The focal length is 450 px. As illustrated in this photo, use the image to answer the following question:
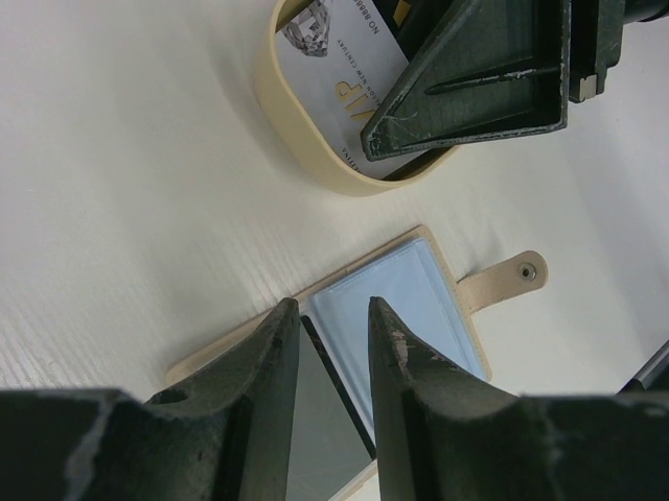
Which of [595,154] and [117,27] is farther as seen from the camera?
[595,154]

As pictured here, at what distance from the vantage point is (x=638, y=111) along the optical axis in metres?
0.347

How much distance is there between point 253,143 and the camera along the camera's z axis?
22.5 cm

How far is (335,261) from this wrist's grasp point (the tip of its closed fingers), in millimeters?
90

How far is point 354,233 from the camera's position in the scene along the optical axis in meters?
0.244

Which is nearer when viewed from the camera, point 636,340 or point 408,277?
point 408,277

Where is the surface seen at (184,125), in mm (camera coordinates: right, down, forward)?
(-70, -59, 212)

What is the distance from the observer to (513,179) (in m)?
0.291

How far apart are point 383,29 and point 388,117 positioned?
1.95 inches

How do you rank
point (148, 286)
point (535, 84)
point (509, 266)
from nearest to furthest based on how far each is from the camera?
point (535, 84)
point (148, 286)
point (509, 266)

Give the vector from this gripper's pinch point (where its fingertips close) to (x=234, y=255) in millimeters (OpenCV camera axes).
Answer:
(-47, -17, 68)

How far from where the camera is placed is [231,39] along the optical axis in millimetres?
224

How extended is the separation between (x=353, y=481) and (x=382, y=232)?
131 millimetres

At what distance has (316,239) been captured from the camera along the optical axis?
0.770 feet

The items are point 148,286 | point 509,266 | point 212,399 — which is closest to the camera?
point 212,399

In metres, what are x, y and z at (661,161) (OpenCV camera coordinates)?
(0.261, -0.071, 0.355)

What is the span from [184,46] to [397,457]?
0.688 ft

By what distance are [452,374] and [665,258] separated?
357 mm

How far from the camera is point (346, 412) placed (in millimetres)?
227

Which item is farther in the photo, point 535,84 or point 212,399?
point 535,84

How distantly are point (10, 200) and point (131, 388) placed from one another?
92 millimetres

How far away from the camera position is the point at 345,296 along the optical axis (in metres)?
0.231

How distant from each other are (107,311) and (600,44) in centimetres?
22.5

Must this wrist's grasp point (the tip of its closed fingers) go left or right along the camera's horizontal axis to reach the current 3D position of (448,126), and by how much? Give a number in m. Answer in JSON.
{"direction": "right", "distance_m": 0.049}

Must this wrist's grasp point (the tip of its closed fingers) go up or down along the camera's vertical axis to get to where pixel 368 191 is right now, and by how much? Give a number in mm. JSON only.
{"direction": "up", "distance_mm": 47}

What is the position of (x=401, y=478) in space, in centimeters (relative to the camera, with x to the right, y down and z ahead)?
(1.0, 3.5, 6.8)

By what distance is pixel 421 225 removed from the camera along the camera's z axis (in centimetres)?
25.9
